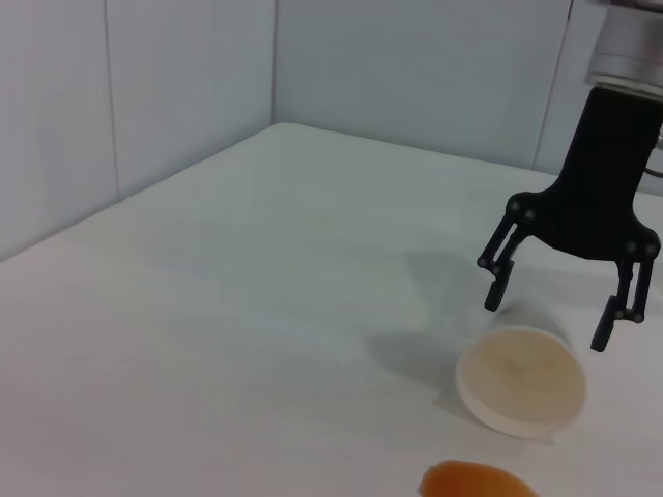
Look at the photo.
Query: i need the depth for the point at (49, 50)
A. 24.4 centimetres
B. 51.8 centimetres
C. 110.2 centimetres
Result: B. 51.8 centimetres
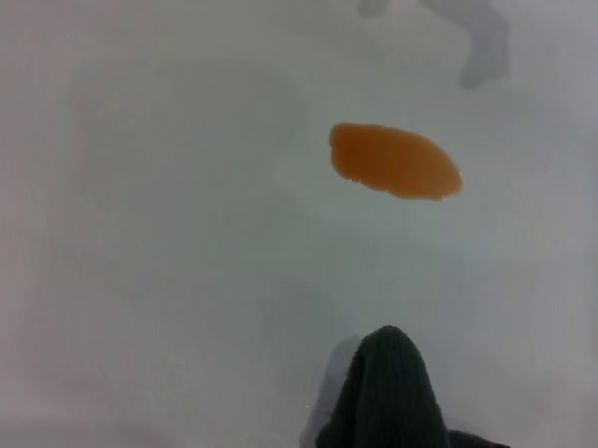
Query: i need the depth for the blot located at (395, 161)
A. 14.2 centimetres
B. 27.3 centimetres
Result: B. 27.3 centimetres
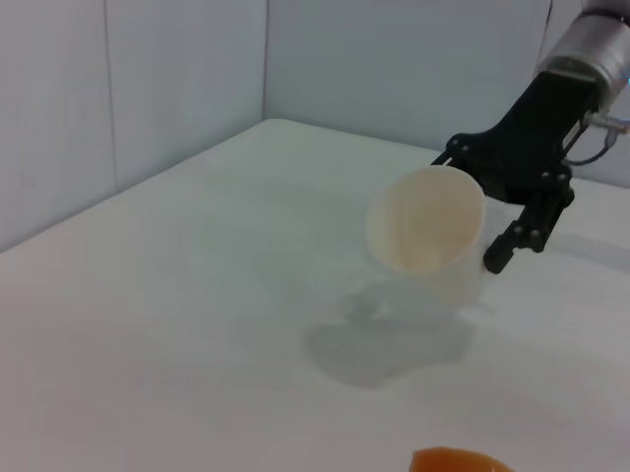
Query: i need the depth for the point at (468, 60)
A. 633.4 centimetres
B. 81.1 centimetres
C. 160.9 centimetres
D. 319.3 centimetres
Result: B. 81.1 centimetres
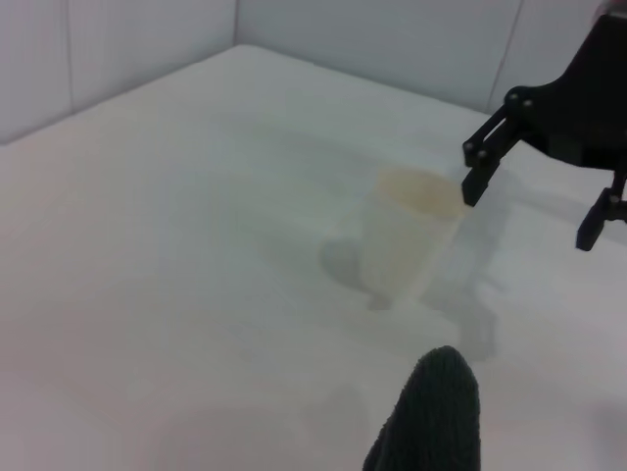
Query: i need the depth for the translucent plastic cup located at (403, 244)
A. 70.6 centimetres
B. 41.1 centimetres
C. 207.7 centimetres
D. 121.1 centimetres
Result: B. 41.1 centimetres
